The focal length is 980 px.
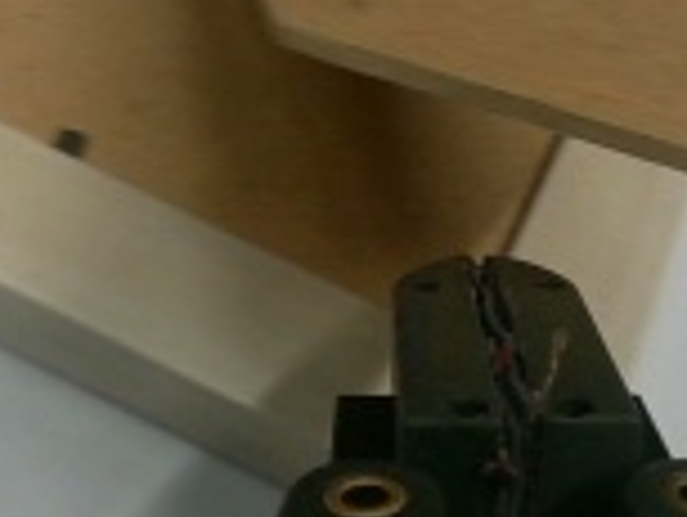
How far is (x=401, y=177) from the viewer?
173 millimetres

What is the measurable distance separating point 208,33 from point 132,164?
34 mm

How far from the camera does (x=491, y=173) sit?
177mm

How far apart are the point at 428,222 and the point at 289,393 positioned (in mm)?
53

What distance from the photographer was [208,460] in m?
0.138

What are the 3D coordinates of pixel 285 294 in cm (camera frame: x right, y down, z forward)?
(-0.8, 0.5, 13.3)

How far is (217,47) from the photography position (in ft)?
0.604

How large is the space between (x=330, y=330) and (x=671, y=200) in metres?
0.078

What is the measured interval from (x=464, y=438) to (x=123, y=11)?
0.134 m

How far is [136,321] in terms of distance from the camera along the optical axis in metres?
0.136

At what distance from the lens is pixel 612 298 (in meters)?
0.160

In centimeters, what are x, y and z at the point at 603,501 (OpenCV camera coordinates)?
(2.1, 1.9, 7.6)

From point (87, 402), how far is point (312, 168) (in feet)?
0.186

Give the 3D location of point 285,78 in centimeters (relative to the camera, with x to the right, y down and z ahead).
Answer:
(-1.0, -3.3, 18.2)

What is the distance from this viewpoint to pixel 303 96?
180 millimetres

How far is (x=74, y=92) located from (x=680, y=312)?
111mm

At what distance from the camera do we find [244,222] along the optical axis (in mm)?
162

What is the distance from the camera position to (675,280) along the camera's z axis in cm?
16.9
